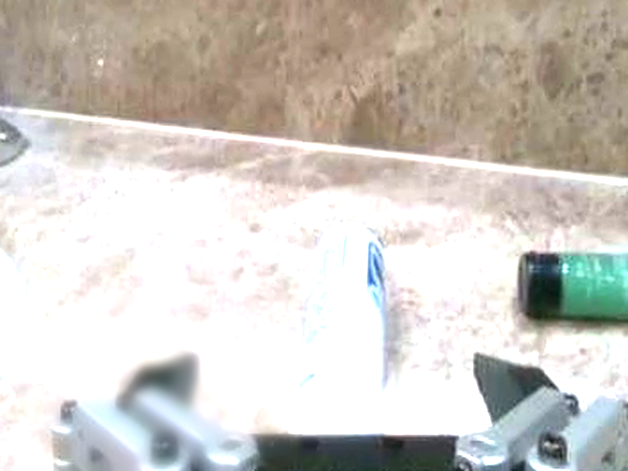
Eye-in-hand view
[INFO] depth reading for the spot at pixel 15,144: 50 centimetres
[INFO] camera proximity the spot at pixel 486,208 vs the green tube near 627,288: the green tube near 627,288
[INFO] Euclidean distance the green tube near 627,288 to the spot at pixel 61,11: 46 centimetres
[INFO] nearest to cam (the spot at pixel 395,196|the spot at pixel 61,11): the spot at pixel 395,196
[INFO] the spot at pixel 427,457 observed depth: 14 centimetres
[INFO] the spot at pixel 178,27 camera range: 46 centimetres
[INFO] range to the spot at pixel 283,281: 35 centimetres
